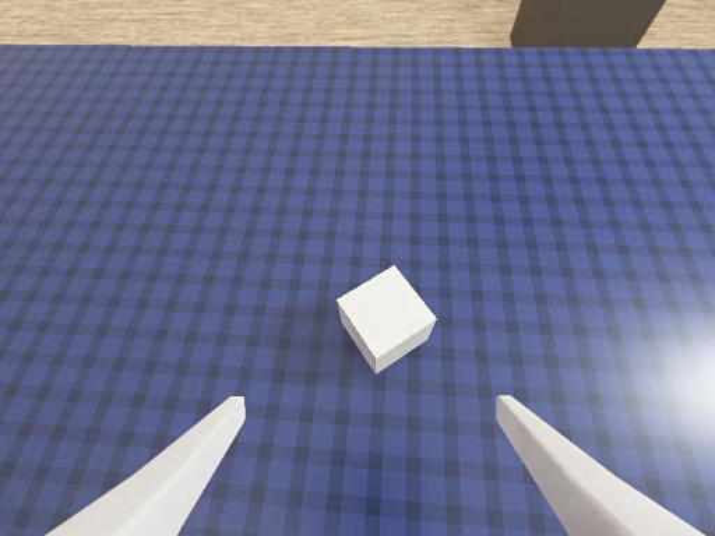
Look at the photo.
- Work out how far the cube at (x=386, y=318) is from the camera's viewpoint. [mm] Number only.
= 232
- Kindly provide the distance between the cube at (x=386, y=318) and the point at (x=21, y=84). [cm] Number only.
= 54.7
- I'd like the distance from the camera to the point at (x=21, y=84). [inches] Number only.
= 17.4
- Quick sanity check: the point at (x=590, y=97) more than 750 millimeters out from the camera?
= No.
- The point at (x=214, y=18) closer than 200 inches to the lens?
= Yes.
